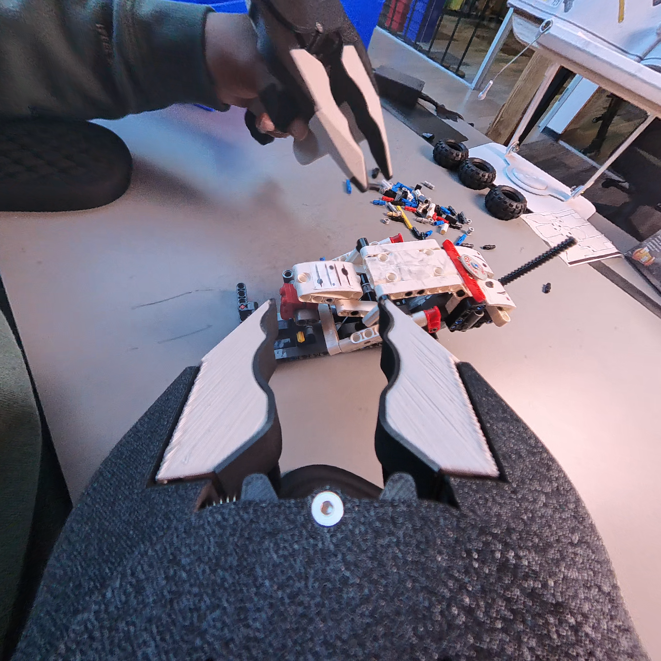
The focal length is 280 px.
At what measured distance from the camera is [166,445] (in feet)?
0.219

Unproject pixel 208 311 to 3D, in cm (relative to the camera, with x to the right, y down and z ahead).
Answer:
(-9.8, -1.5, 22.2)

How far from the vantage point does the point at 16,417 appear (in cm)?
14.7

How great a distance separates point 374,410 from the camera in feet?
0.687

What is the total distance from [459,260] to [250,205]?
225 mm

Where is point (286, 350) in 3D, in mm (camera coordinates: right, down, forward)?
(-31, 14, 200)

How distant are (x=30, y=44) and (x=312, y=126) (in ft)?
0.762

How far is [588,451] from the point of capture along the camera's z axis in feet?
0.756

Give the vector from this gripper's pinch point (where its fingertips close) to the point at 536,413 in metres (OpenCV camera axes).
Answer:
(0.178, 0.086, 0.087)

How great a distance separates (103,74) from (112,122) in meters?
0.104

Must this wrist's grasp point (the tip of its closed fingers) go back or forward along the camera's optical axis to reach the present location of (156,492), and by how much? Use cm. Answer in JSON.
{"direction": "back", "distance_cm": 9.5}

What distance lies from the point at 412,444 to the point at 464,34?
18.916 feet

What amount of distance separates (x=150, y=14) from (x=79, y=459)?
0.328 meters

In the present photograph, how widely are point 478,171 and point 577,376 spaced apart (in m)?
0.315

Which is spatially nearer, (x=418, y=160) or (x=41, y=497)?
(x=41, y=497)

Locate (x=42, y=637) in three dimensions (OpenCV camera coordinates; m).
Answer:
(-0.042, 0.045, 0.041)

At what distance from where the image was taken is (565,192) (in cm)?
48.1

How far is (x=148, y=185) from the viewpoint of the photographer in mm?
282

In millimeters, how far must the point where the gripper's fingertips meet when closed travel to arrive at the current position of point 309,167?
294

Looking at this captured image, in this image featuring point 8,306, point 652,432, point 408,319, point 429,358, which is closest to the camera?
point 429,358

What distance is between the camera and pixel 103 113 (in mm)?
266

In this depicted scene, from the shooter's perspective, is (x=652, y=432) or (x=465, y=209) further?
(x=465, y=209)

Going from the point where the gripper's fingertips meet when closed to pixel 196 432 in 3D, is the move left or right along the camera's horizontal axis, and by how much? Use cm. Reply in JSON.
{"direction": "left", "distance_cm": 3.4}

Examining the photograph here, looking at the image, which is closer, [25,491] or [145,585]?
[145,585]

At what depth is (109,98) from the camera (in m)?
0.254

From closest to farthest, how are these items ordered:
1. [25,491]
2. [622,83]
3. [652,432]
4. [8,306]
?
[25,491]
[8,306]
[652,432]
[622,83]

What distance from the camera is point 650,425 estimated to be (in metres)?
0.260
